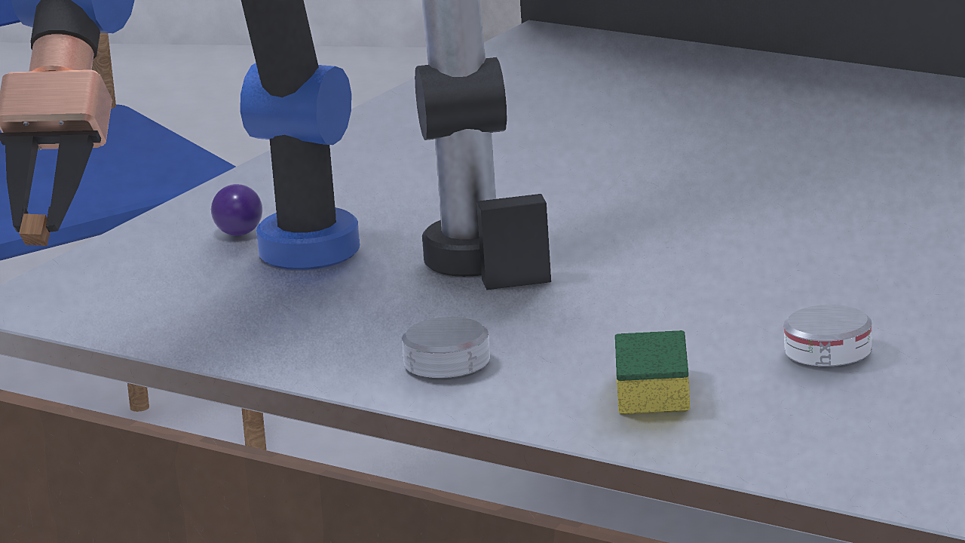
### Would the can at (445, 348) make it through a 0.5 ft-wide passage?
Yes

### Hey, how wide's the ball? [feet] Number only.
0.2

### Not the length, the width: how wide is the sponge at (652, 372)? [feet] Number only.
0.2

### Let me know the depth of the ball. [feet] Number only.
11.7

